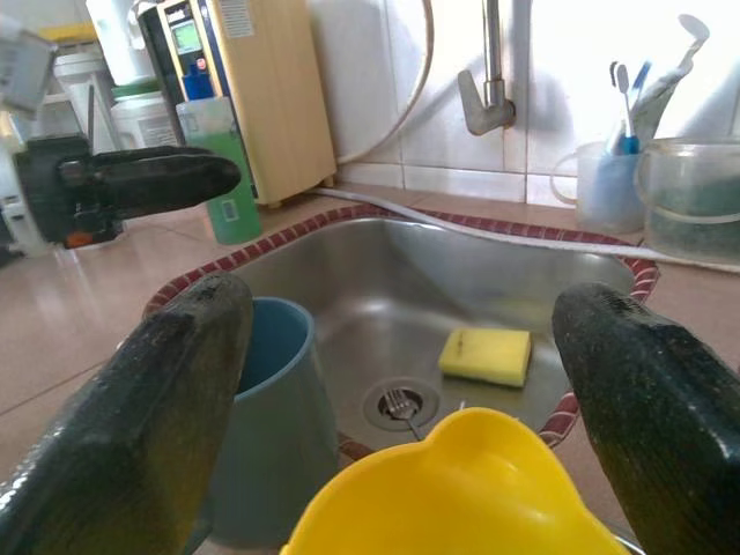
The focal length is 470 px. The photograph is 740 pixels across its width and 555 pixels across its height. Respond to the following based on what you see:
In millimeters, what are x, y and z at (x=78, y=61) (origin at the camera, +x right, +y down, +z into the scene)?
(-545, -392, 863)

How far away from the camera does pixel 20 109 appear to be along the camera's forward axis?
229 millimetres

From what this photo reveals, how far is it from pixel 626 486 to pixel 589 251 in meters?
0.41

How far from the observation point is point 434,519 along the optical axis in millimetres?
146

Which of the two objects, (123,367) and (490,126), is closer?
(123,367)

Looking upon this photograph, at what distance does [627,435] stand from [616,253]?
1.307 ft

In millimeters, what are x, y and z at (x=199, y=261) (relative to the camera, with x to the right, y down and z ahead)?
(-205, -11, 557)

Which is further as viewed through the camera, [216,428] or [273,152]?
[273,152]

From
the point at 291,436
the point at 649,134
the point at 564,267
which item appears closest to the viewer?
the point at 291,436

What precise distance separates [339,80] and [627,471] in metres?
0.71

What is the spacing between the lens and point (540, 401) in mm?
480

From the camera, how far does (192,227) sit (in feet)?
2.24

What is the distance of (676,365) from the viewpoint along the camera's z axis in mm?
64

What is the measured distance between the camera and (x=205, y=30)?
57.8cm

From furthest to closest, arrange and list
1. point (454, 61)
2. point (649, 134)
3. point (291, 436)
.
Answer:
1. point (454, 61)
2. point (649, 134)
3. point (291, 436)

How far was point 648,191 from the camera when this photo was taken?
384mm

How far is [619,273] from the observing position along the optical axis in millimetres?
419

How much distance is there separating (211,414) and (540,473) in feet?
0.40

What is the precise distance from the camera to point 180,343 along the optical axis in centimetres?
6.7

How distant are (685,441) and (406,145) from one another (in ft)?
2.10

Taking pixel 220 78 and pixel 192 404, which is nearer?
pixel 192 404

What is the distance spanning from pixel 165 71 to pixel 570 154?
1.968ft

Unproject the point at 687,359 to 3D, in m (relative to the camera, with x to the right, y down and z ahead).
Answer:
(0.045, 0.012, 0.065)
